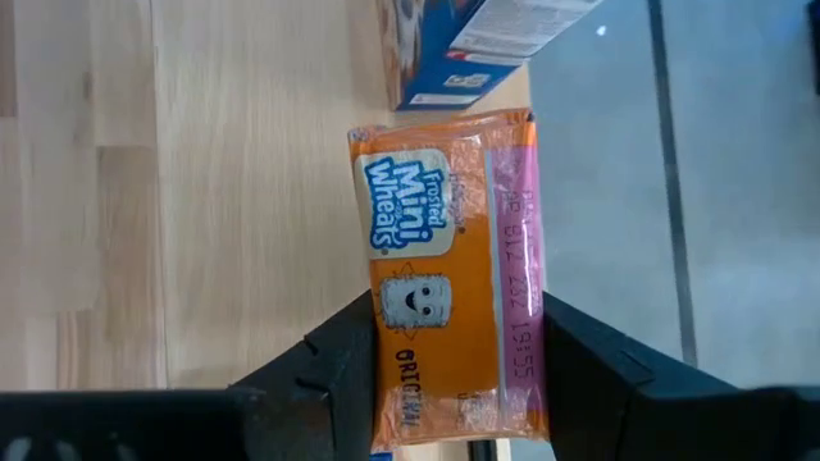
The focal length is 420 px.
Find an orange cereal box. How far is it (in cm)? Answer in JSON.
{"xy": [445, 174], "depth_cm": 8.3}
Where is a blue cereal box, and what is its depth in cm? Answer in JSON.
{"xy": [456, 42], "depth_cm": 14.6}
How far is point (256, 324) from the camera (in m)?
0.192
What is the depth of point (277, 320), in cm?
19.5
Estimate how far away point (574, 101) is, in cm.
148.7
